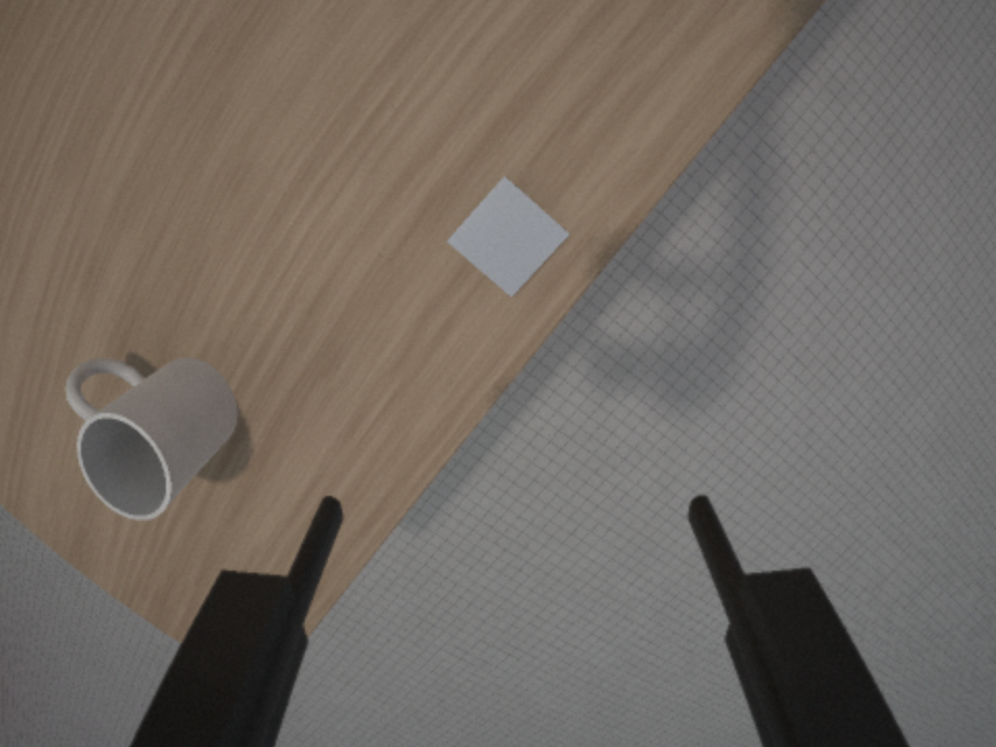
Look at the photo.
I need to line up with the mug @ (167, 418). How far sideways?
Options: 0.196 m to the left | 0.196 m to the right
0.196 m to the left
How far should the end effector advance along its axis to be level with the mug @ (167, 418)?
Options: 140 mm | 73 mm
140 mm
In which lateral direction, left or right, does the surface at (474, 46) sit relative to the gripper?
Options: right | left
left
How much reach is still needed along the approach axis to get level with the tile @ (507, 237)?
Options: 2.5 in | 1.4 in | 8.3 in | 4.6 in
8.3 in
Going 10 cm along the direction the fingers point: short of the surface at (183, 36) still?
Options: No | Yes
Yes
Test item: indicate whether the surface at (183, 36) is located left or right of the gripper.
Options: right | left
left
